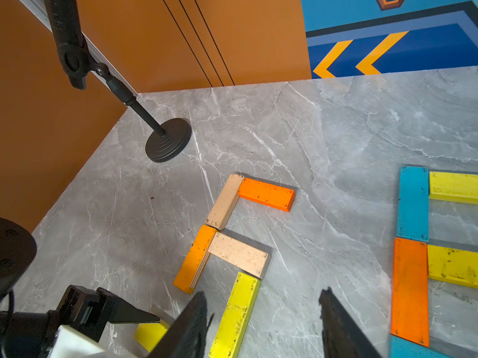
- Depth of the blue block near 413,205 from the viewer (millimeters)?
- 245 mm.
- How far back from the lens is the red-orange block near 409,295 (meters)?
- 0.207 m.
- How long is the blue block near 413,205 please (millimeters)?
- 88 mm.
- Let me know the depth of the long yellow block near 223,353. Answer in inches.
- 9.2 in.
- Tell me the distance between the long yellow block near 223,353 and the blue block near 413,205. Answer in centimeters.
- 26.7 cm.
